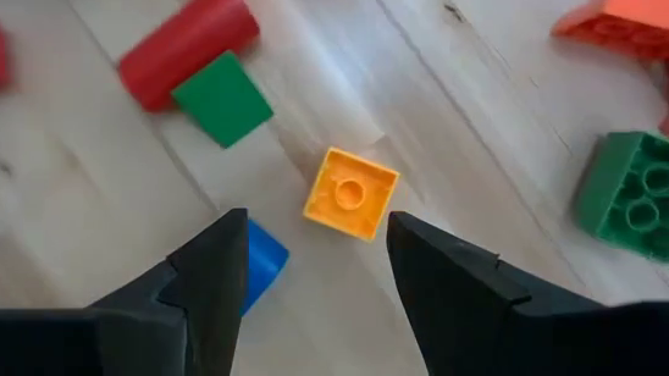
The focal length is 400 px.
Q1. If I put my fingers on the right side of the small yellow block at pixel x=355, y=182, from the camera's view, are they between the small yellow block at pixel x=355, y=182 and the green block at pixel x=220, y=97?
A1. no

Q2. Which side of the small yellow block at pixel x=355, y=182, right or left, should a spoon go if it must sit between the small yellow block at pixel x=355, y=182 and the green block at pixel x=220, y=97 in the picture?
A2. left

